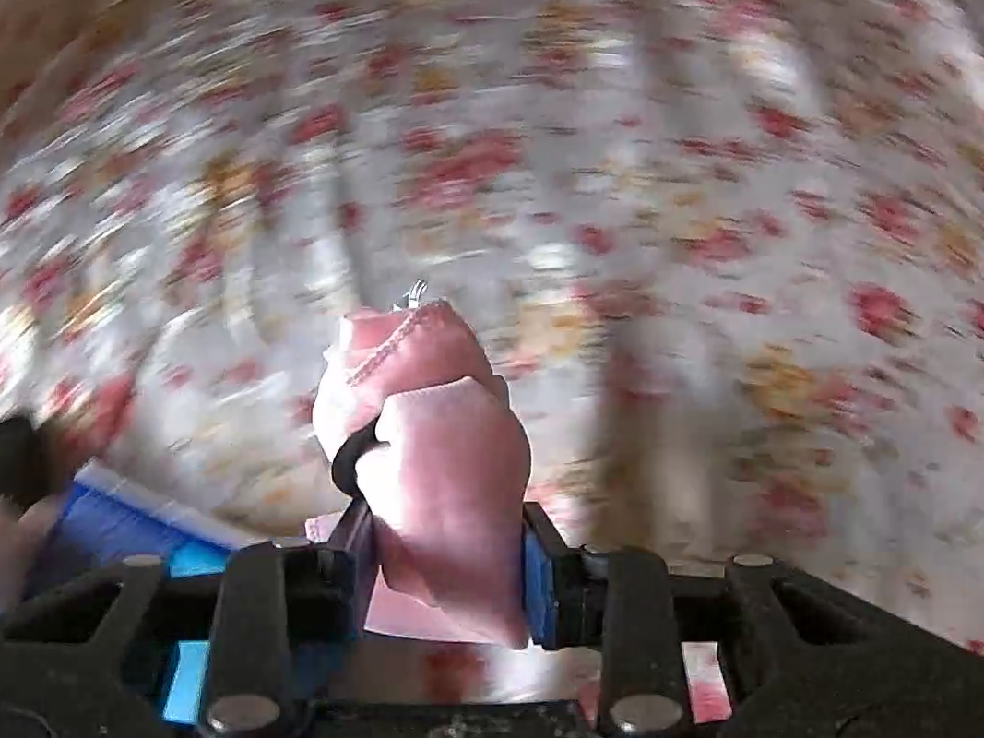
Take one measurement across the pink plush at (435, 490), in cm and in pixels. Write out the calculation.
Actual size ≈ 6.5 cm
Edge pixels: (387, 312), (477, 640)
Apparent size = √((477 − 387)² + (640 − 312)²) = 340 px
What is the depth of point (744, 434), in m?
0.215
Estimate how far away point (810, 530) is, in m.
0.193
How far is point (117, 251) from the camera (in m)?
0.299
